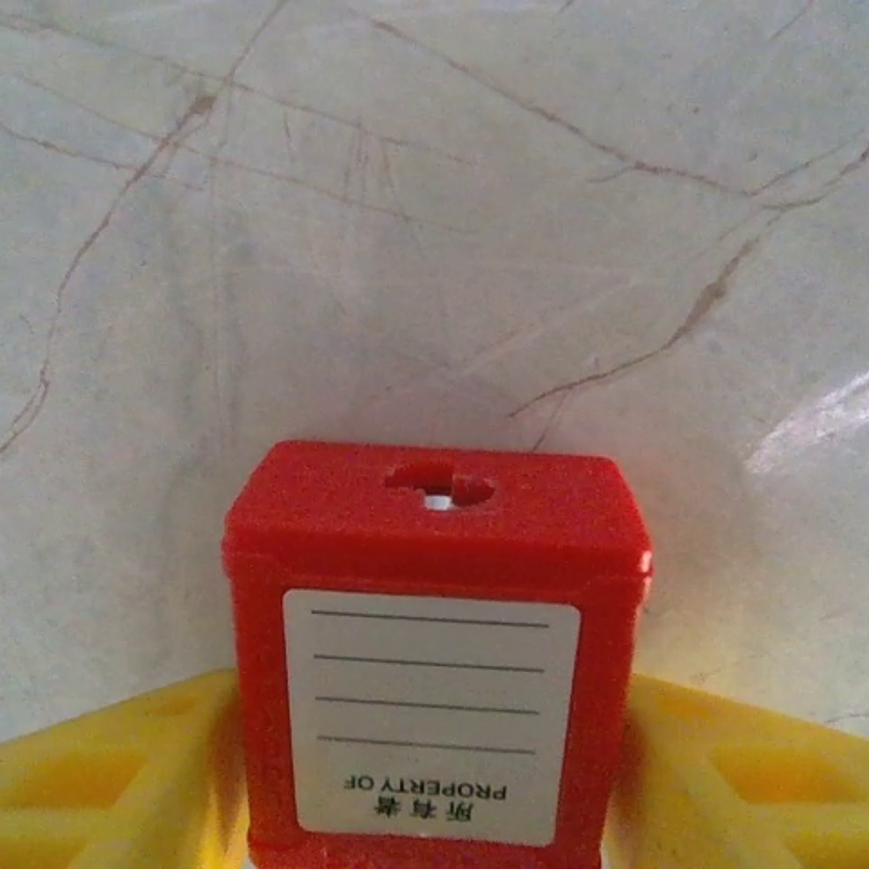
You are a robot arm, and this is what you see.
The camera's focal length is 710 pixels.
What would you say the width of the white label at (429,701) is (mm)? 27 millimeters
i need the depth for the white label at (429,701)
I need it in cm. 6.8 centimeters
